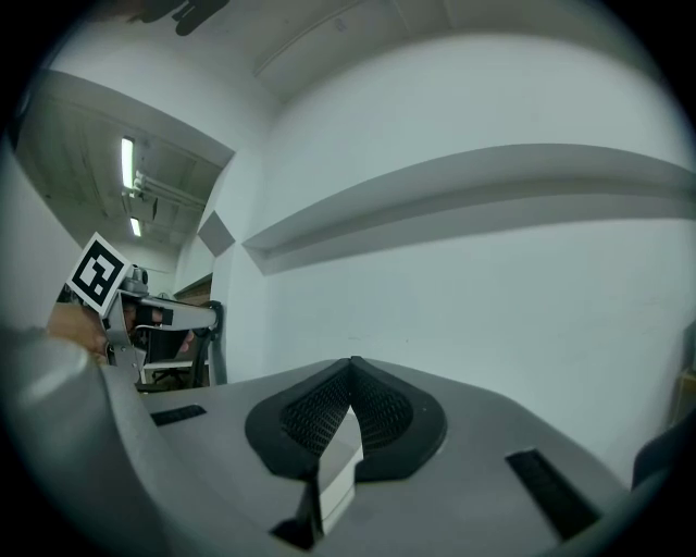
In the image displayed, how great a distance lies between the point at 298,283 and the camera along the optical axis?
709 mm

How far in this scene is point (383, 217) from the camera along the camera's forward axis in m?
0.544

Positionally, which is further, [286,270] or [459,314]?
[286,270]

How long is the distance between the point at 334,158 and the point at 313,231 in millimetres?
304

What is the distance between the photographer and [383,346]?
0.476m

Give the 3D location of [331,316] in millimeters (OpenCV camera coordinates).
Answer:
(-68, 137, 591)

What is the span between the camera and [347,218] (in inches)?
23.49

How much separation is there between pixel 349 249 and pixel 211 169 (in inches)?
112.66

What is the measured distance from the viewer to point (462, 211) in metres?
0.412

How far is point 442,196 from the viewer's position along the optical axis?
446mm

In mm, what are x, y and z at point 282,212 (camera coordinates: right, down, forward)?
(-262, -257, 589)

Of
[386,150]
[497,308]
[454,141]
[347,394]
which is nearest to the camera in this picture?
[347,394]

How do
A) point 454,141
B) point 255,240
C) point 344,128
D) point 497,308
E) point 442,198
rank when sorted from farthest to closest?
point 255,240 > point 344,128 > point 442,198 > point 497,308 > point 454,141

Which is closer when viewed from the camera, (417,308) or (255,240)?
(417,308)

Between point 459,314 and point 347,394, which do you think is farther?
point 459,314

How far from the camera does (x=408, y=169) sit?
0.358 metres

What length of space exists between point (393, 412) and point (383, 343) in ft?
1.440

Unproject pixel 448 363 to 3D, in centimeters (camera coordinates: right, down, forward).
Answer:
(26.6, 22.9, 37.4)

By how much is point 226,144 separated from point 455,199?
1.311m

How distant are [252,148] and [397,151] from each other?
3.363 feet

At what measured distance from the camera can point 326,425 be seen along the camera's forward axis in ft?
0.265

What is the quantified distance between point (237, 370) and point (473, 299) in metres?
1.010

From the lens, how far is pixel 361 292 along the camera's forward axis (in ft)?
1.786
